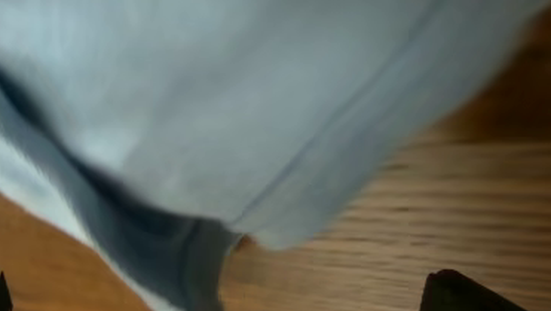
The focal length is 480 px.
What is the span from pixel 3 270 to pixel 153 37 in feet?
0.52

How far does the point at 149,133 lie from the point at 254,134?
32mm

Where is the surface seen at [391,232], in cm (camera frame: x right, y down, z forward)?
(3.2, 2.1, 14.3)

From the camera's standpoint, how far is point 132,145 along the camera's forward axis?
0.457 feet

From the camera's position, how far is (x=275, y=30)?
4.59 inches

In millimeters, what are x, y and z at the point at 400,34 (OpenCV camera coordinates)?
(28, -28, 113)

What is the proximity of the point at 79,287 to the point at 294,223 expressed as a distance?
11.5 cm

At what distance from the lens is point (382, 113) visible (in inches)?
4.86

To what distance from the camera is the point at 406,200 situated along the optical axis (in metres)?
0.14

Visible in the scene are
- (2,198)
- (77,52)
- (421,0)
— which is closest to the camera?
(421,0)

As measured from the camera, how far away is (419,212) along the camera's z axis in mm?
137

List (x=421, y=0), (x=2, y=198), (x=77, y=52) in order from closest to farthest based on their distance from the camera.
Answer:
1. (x=421, y=0)
2. (x=77, y=52)
3. (x=2, y=198)

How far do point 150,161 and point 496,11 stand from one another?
9.6 cm

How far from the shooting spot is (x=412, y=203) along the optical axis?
13.7cm

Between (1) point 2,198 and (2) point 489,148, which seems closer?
(2) point 489,148

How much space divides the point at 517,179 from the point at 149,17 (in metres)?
0.10

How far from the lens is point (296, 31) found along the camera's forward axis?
11.6cm

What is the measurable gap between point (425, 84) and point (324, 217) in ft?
0.15

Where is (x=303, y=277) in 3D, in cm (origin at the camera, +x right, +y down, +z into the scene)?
(0.8, 3.9, 16.0)

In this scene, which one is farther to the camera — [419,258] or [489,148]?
[419,258]

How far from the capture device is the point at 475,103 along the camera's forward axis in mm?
120

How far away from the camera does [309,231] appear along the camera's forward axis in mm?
143

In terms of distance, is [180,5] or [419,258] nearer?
[180,5]
